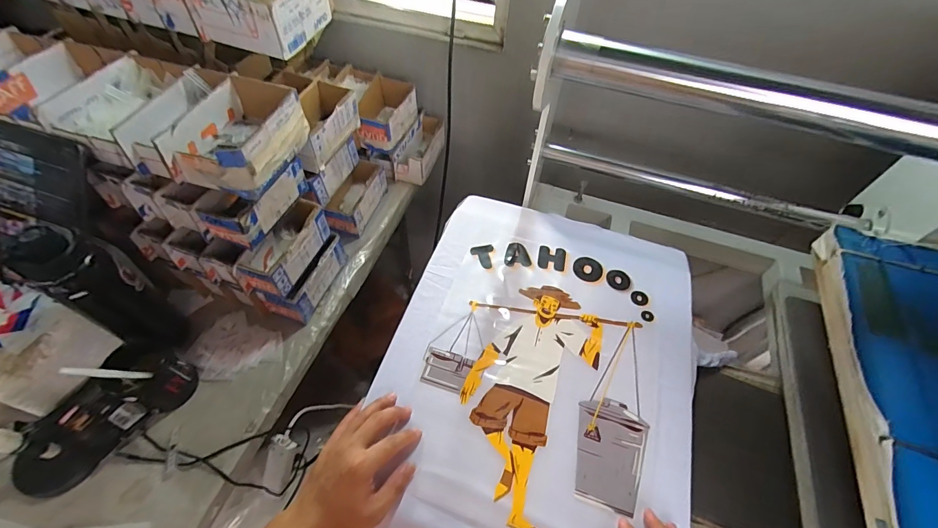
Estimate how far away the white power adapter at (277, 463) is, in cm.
67.6
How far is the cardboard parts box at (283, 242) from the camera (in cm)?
64.8
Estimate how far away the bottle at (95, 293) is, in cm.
56.2
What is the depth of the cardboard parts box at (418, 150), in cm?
93.1
